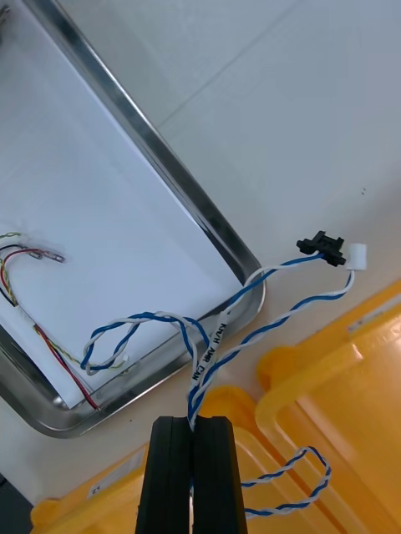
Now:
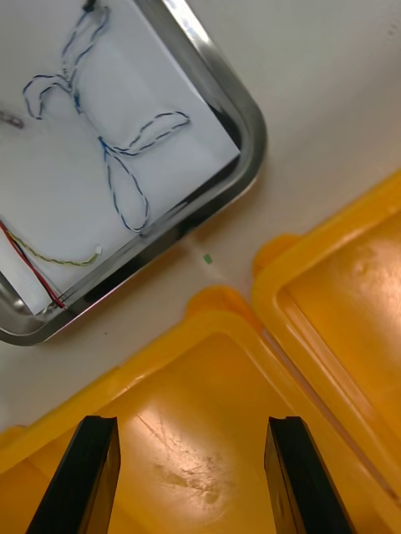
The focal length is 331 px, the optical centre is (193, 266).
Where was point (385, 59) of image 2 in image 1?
[358, 212]
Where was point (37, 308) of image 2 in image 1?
[72, 404]
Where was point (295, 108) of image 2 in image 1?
[287, 247]
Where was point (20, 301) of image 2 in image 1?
[59, 398]
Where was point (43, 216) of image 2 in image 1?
[78, 330]
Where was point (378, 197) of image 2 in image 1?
[352, 345]
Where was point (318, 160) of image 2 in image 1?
[308, 287]
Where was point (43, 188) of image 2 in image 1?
[80, 308]
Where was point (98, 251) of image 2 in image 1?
[125, 358]
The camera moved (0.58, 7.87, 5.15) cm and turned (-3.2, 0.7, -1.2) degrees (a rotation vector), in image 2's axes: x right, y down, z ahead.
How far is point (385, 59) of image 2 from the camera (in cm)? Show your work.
Match in image 1: (358, 212)
Lens distortion: small
Without the rotation = (358, 212) rotated by (3.2, -0.7, 1.2) degrees = (356, 197)
Parallax in y = 197 − 59 = 138 px
Pixels from centre = 197 − 266 = -69 px
Depth = (focal length × move down − pixels from centre × move ahead) / parallax = (331 × 7.87 − (-69) × 5.15) / 138 = (2604.97 − (-355.35)) / 138 = 2960.32 / 138 = 21.5 cm
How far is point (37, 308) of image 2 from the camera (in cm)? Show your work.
Match in image 1: (72, 404)
Lens distortion: small
Without the rotation = (72, 404) rotated by (3.2, -0.7, 1.2) degrees = (67, 381)
Parallax in y = 381 − 308 = 73 px
Pixels from centre = 381 − 266 = 115 px
Depth = (focal length × move down − pixels from centre × move ahead) / parallax = (331 × 7.87 − 115 × 5.15) / 73 = (2604.97 − 592.25) / 73 = 2012.72 / 73 = 27.6 cm
